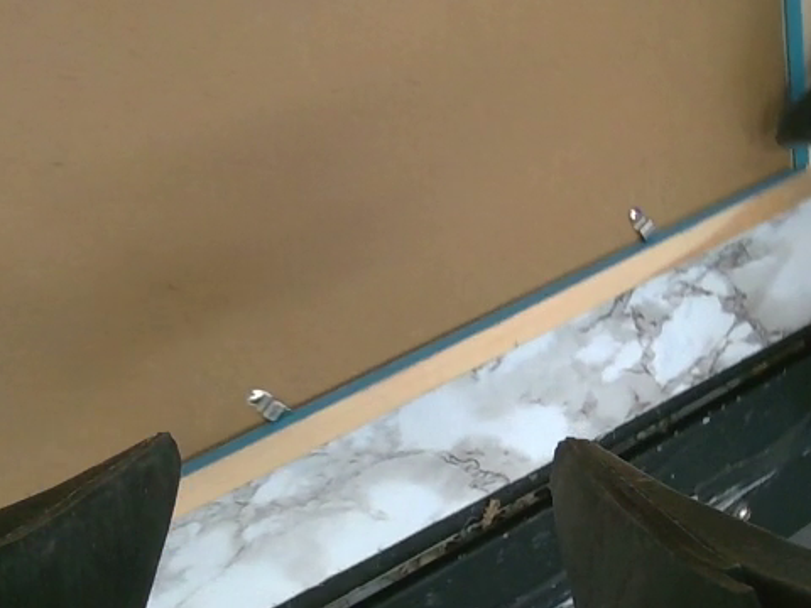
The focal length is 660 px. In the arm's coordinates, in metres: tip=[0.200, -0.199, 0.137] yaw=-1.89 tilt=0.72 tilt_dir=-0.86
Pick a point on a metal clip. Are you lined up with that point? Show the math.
Metal clip: at (262, 399)
Spot straight below the gripper: (254, 345)
Error right in the image ≈ 0.002 m
Error up in the image ≈ -0.022 m
Image right, in the arm's axes = (cos(yaw), sin(yaw)) = (cos(-1.89), sin(-1.89)) = (-0.314, -0.949)
Image up, in the arm's axes = (-sin(yaw), cos(yaw)) = (0.949, -0.314)
Move = error right * image right + error up * image up = 0.002 * (-0.314, -0.949) + (-0.022) * (0.949, -0.314) = (-0.022, 0.005) m
Target = tip + move = (0.200, -0.199) + (-0.022, 0.005) = (0.178, -0.194) m
Distance to move = sqrt((-0.022)^2 + 0.005^2) = 0.023 m
Lined up (within 0.02 m)? 0.023 >= 0.02, so no
